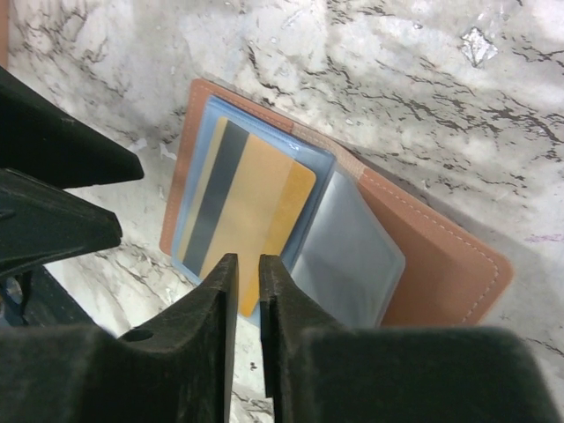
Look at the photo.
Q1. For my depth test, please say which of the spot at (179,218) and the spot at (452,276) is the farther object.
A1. the spot at (179,218)

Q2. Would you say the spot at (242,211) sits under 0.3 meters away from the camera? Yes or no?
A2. yes

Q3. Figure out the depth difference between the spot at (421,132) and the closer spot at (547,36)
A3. 0.025 meters

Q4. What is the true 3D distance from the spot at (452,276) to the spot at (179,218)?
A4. 0.133 meters

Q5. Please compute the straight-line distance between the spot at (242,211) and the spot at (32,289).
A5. 0.306 meters

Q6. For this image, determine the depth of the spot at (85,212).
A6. 0.133 meters

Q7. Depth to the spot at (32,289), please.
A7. 0.365 meters

